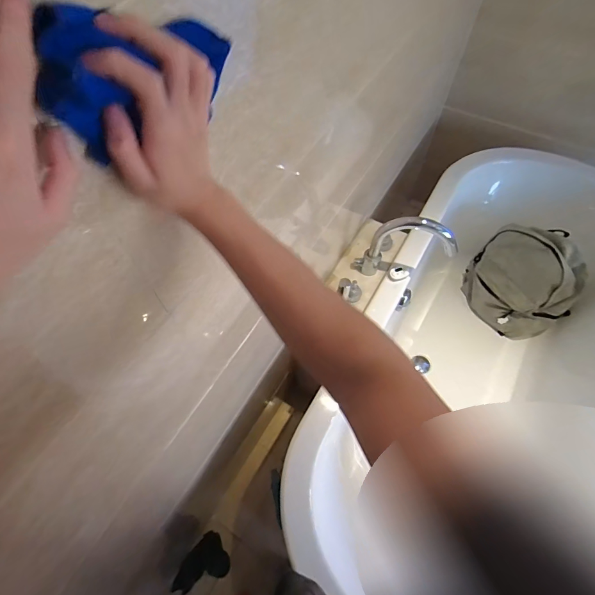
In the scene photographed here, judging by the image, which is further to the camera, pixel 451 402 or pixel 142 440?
pixel 451 402

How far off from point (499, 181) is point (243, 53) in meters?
1.225

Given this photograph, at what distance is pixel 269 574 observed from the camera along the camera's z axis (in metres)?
1.200

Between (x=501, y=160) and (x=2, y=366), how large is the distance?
1434mm

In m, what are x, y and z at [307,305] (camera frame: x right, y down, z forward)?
(0.008, 0.006, 0.340)

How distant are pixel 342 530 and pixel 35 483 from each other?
0.658 m

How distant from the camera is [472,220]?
1425 millimetres

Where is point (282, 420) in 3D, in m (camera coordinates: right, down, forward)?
(-0.063, 0.461, 1.386)

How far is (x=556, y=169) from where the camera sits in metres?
1.180

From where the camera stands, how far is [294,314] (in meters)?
0.342

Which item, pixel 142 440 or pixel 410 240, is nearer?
pixel 142 440

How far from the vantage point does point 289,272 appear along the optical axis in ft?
1.086

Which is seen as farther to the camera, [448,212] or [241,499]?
[448,212]

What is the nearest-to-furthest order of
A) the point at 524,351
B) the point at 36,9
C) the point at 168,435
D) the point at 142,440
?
the point at 36,9 < the point at 142,440 < the point at 168,435 < the point at 524,351

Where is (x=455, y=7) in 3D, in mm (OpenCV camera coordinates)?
(531, -985, 1239)

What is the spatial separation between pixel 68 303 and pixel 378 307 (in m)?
0.910

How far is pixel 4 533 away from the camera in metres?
0.350

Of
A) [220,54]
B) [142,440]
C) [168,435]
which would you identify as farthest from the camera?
[168,435]

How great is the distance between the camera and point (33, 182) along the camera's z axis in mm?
190

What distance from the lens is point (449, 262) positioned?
1.497m

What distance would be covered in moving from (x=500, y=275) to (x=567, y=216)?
26.0 cm

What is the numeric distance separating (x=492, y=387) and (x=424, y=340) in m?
0.269

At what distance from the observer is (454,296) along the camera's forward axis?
148.3 centimetres
